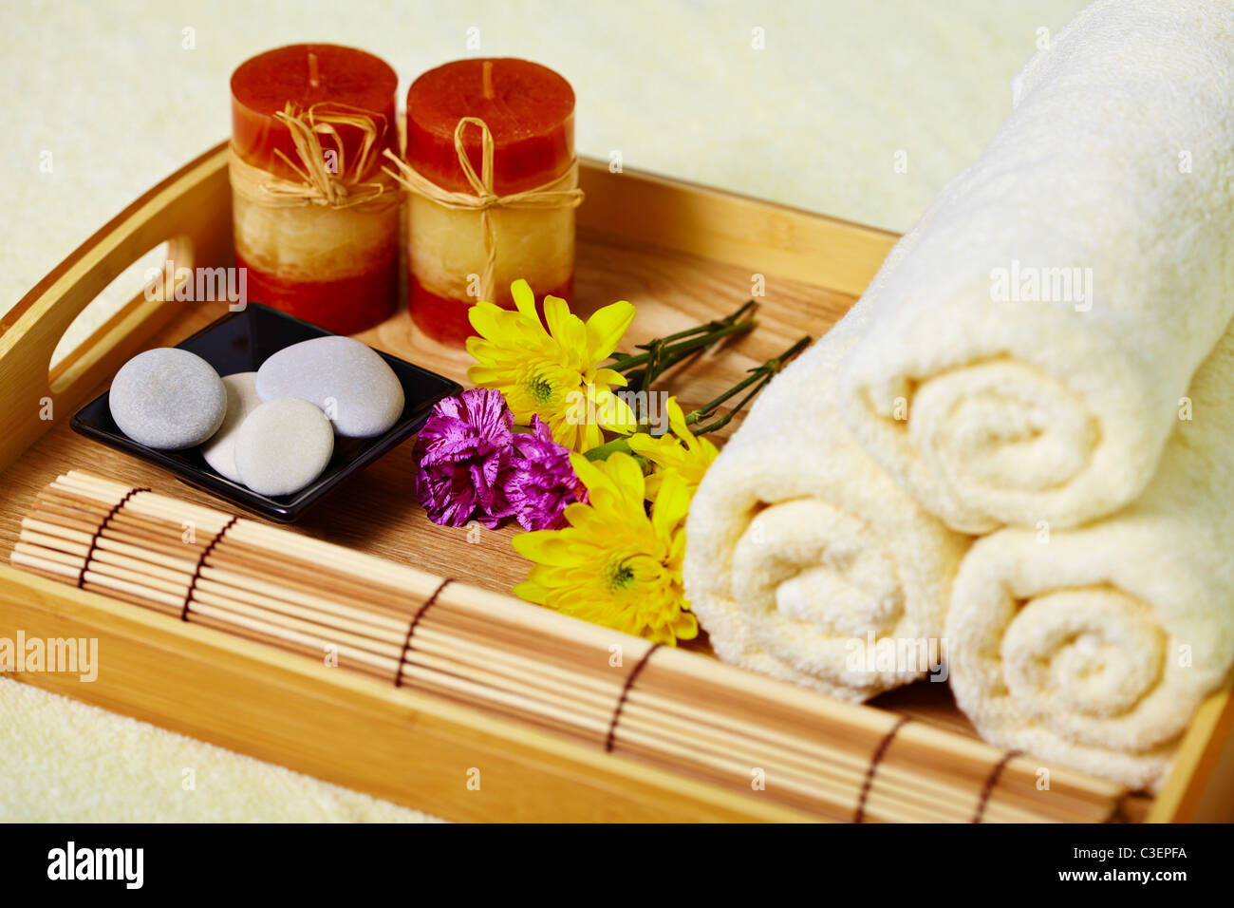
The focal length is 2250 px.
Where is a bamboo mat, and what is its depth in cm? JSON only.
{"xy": [538, 661], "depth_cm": 76.5}
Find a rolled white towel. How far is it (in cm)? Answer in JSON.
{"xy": [817, 546], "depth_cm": 74.8}
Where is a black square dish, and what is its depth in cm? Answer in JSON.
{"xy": [247, 354], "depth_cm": 91.7}
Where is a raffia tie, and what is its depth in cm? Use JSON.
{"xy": [486, 193], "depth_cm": 90.7}
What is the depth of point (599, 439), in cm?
85.2
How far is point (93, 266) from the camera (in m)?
0.913
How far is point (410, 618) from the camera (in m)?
0.775
